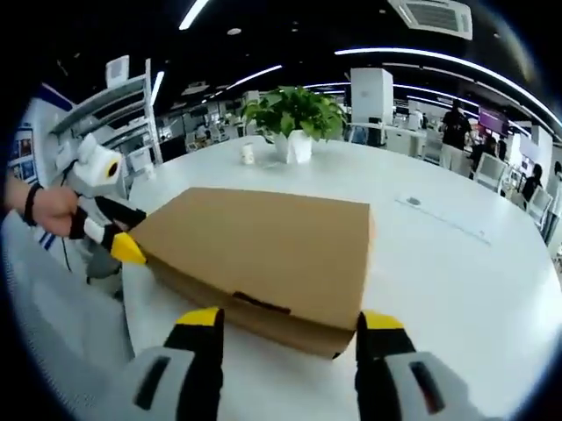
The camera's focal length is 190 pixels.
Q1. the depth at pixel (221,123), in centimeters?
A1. 487.3cm

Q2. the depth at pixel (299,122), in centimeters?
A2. 52.8cm

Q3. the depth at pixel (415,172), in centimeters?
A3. 57.6cm

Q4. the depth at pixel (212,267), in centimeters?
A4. 13.8cm

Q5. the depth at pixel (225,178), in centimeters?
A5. 59.3cm

